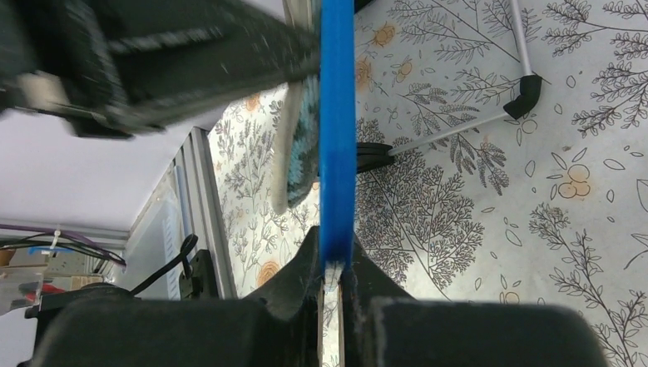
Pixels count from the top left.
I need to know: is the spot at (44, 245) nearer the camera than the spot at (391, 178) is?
Nope.
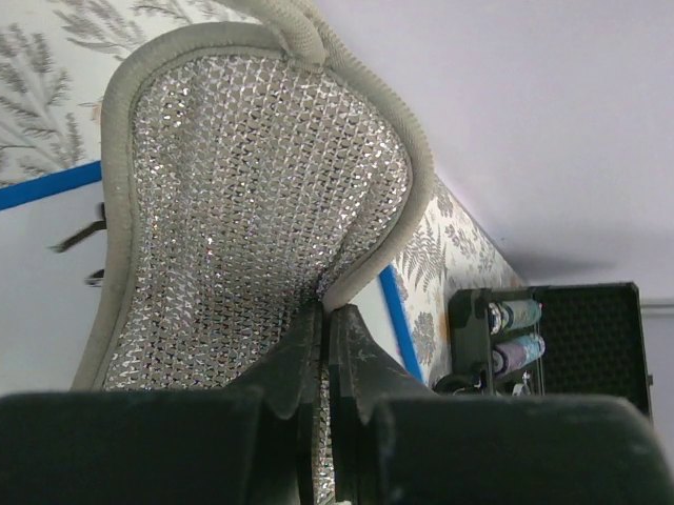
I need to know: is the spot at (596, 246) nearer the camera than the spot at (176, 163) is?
Nope.
